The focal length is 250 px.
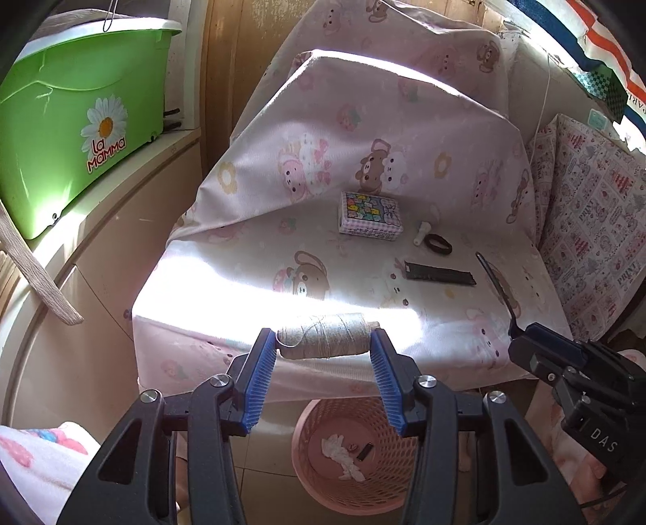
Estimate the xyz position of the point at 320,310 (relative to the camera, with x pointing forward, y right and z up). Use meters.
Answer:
(0.211, -0.001, -0.035)

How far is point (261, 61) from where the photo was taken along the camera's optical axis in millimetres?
481

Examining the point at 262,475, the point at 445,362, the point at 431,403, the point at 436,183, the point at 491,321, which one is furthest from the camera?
the point at 262,475

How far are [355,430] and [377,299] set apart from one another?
17.17 inches

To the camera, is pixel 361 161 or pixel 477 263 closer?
pixel 361 161

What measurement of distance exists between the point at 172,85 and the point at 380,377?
671 mm

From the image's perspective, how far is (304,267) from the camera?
24.2 centimetres

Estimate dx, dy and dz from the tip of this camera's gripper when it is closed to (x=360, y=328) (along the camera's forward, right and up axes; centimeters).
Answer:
(-0.7, 2.0, 0.5)

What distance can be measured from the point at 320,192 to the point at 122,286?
36.5 cm

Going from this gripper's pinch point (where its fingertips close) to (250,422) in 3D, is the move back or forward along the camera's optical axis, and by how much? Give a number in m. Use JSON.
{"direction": "back", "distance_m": 0.062}

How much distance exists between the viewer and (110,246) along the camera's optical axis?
0.932 feet

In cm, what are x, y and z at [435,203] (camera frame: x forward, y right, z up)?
(31.1, 15.9, 9.2)

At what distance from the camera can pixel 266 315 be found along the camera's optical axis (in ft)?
0.654

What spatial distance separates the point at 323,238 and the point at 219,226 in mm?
118

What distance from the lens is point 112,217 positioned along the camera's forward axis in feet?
0.901

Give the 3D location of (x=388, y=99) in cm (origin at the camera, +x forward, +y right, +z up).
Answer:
(22.1, 7.4, 18.8)

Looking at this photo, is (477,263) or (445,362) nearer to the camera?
(445,362)

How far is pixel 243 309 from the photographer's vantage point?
19.9 centimetres

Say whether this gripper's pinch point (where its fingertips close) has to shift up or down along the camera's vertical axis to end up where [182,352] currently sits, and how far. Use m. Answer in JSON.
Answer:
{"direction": "down", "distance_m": 0.044}

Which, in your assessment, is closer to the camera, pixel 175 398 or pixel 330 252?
pixel 175 398

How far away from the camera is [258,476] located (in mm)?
387

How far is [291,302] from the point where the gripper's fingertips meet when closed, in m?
0.086

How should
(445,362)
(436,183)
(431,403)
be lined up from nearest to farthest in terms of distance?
(431,403) < (445,362) < (436,183)

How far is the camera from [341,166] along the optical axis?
27.1 centimetres

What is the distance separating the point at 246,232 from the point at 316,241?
7.9 centimetres

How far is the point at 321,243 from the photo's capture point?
0.272 m

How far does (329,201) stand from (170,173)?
0.362m
